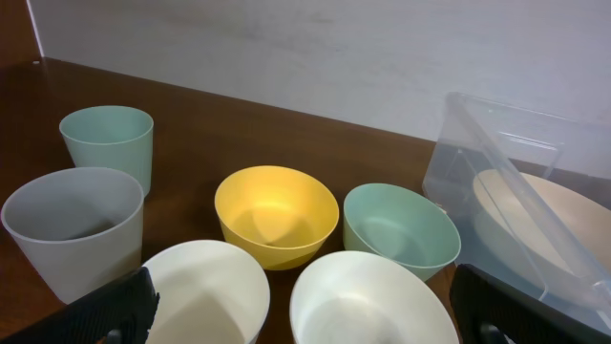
can u tell if the yellow bowl at (277, 205) is left or right of gripper
Answer in a sentence. For alignment with the yellow bowl at (277, 205), the direction of travel is left.
can u tell if the white bowl at (364, 302) is left or right of gripper
Answer in a sentence. For alignment with the white bowl at (364, 302), the direction of travel is right.
how far forward must the claw go to be level with the yellow bowl at (277, 205)
Answer in a sentence. The gripper's remaining advance to be level with the yellow bowl at (277, 205) is 9.3 inches.
From the fingertips, how far forward (along the gripper axis) is the white bowl at (364, 302)? Answer in a sentence. The approach-axis offset between the TCP and the white bowl at (364, 302) is 4.8 inches.
